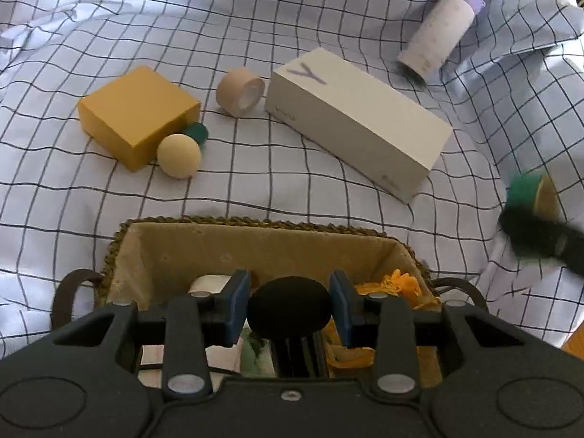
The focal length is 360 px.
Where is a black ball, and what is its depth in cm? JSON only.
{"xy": [290, 306], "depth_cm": 12.6}
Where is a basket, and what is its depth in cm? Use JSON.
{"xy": [251, 240], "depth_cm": 26.1}
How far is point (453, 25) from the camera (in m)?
0.443
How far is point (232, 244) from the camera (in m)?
0.258
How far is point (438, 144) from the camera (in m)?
0.326
